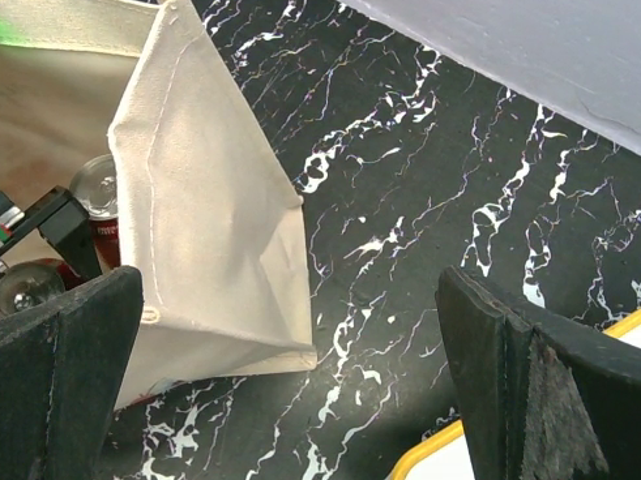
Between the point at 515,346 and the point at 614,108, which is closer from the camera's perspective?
the point at 515,346

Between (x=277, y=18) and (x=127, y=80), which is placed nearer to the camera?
(x=127, y=80)

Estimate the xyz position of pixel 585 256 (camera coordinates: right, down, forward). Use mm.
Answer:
(228, 14, 442)

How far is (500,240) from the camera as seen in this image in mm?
448

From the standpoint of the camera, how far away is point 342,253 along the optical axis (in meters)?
0.447

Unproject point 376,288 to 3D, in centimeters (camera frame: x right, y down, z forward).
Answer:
(4.7, 4.1, 43.6)

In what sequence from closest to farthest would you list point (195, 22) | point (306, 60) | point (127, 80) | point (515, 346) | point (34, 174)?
1. point (515, 346)
2. point (195, 22)
3. point (127, 80)
4. point (34, 174)
5. point (306, 60)

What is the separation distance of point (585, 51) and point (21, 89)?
0.423 meters

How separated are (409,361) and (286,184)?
173mm

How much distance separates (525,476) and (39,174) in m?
0.332

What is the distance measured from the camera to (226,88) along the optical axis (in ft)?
0.896

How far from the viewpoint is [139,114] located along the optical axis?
0.203 m

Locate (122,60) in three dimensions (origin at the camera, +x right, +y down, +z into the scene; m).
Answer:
(-0.095, -0.086, 0.241)

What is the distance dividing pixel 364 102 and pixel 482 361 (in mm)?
410

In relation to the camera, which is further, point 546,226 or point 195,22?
point 546,226

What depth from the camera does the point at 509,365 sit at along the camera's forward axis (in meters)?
0.100

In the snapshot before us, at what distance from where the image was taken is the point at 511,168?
0.469 m

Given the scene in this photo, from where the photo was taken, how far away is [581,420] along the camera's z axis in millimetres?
75

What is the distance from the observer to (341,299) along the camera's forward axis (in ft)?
1.424

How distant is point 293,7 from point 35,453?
521 mm

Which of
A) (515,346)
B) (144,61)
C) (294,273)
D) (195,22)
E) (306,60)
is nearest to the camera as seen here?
(515,346)

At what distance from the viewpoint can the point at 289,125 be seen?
19.13 inches

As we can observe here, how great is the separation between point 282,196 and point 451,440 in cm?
22.2
